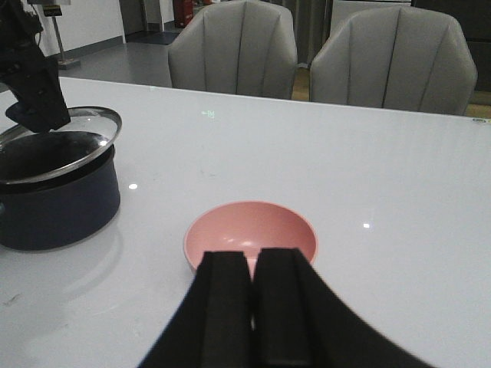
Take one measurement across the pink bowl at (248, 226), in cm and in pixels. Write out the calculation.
True span ~ 13.1 cm
Edges: (185, 238), (315, 238)
Span in pixels = 315 - 185 = 130 px
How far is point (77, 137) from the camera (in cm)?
47.8
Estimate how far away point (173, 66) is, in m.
1.380
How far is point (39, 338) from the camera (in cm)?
34.7
